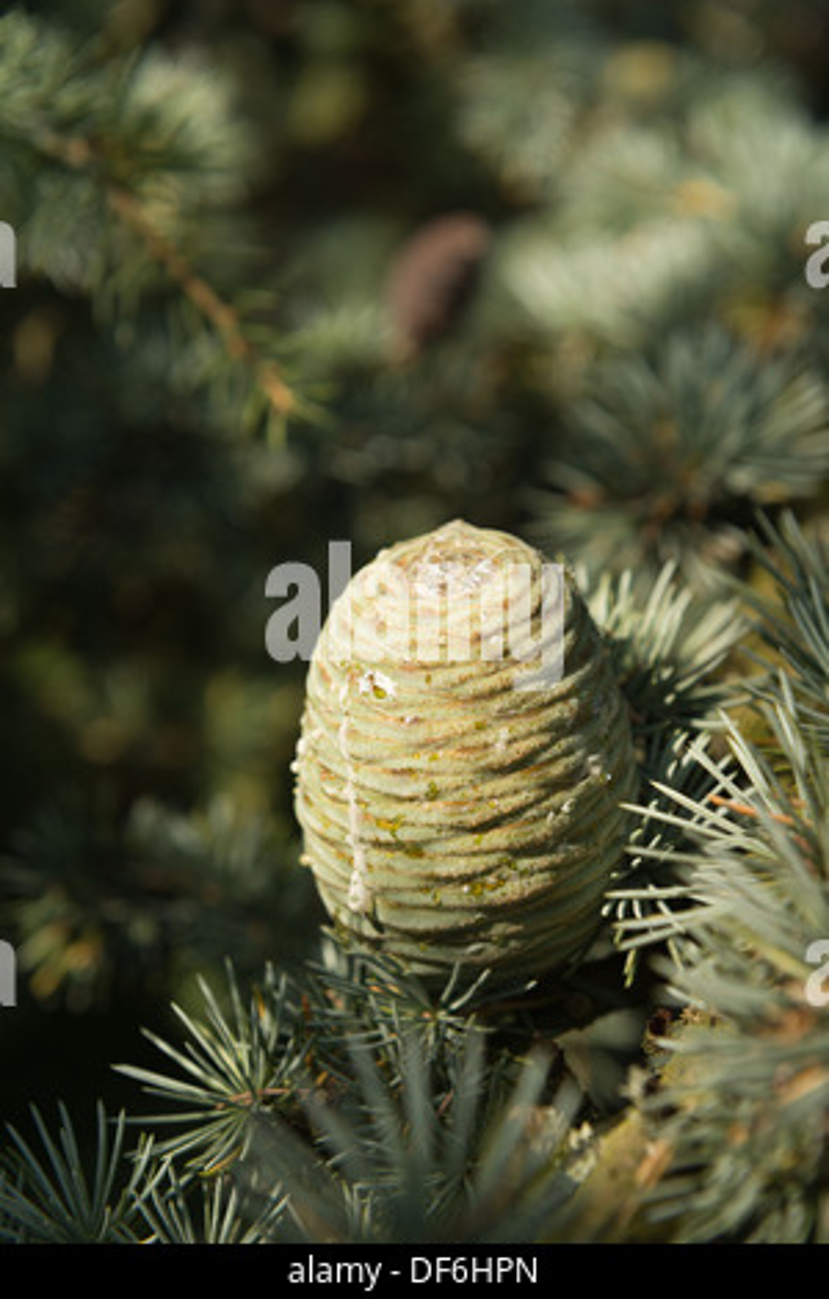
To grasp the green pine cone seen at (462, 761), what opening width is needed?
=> 55 millimetres
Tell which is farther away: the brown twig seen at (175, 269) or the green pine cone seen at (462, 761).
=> the brown twig
